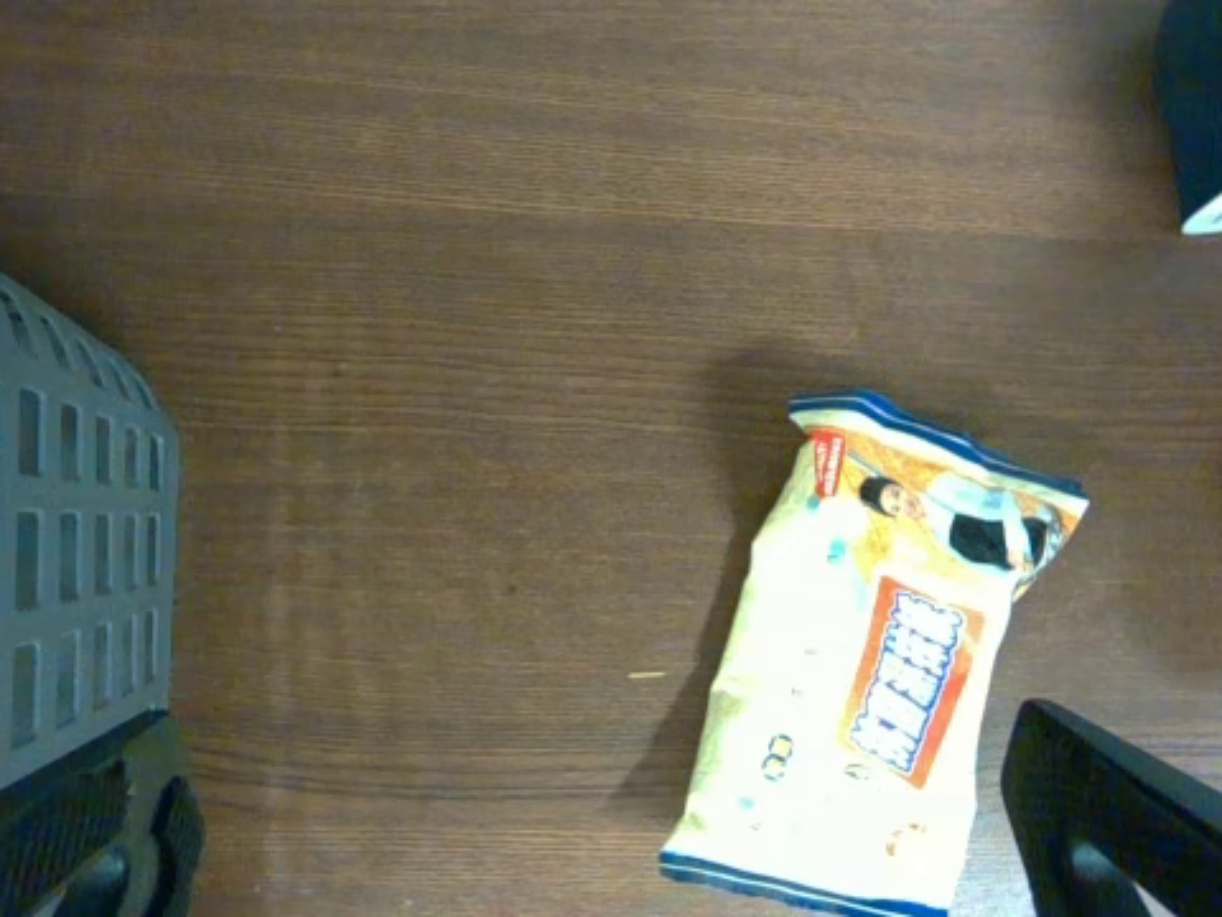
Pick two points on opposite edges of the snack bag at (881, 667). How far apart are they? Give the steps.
Real size ≈ 10.9 cm
Endpoints: (733, 624), (985, 698)
Size in the image = sqrt((985 - 733)^2 + (698 - 624)^2) = 263 px
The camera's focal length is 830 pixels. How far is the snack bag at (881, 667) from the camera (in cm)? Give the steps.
Depth = focal length * real size / size in the image = 830 * 10.9 / 263 = 34.4 cm
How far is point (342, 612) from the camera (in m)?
0.369
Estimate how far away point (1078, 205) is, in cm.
40.8
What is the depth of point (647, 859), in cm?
36.6
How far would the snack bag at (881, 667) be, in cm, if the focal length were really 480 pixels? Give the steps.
Depth = focal length * real size / size in the image = 480 * 10.9 / 263 = 19.9 cm
